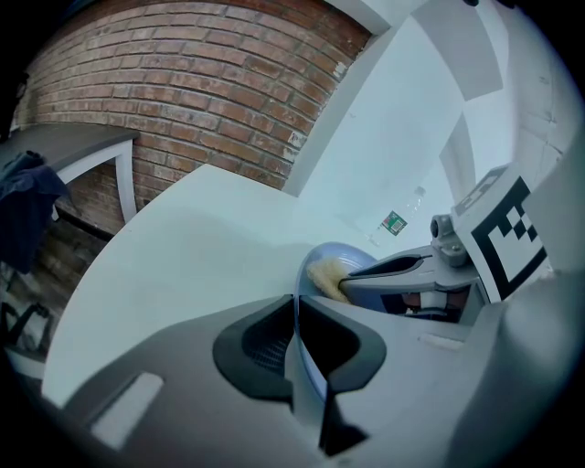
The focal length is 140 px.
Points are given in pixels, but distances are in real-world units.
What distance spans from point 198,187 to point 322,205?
32.7cm

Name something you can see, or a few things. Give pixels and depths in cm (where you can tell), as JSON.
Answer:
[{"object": "sponge", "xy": [324, 276], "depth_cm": 15.2}, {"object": "brick wall", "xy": [182, 100]}, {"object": "plate", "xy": [323, 256], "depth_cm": 18.9}]

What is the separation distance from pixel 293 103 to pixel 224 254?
51.1 centimetres

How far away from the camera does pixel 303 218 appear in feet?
0.999

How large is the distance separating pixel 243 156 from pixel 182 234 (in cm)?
42.9

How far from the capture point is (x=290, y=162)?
49.7 centimetres

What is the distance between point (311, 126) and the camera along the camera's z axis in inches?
16.59

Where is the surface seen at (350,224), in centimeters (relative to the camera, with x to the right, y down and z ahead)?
(19.2, -2.3, 44.4)

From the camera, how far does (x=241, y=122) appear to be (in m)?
0.377

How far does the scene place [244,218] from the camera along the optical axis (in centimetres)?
20.6

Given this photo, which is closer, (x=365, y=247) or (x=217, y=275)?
(x=217, y=275)

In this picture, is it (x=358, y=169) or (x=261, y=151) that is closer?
(x=358, y=169)

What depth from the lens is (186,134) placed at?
0.351 meters

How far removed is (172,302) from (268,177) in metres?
0.517

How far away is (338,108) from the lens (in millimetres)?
295

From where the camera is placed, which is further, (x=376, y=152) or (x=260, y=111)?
(x=260, y=111)

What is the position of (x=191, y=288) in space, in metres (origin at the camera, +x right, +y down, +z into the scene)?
(-0.089, 0.050, 0.099)

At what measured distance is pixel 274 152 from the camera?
0.463 m
